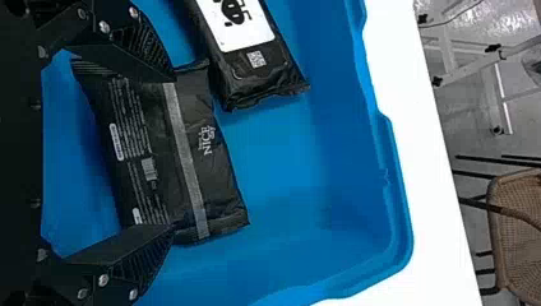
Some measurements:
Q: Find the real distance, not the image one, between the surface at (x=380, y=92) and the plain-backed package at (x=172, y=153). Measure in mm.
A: 259 mm
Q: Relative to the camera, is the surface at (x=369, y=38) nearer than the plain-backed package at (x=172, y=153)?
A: No
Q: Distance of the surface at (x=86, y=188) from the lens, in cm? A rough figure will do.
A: 19 cm
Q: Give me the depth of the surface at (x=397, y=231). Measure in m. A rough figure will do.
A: 0.22 m
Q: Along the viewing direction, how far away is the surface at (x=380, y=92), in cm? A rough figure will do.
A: 34 cm
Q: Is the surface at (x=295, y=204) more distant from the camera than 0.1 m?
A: Yes
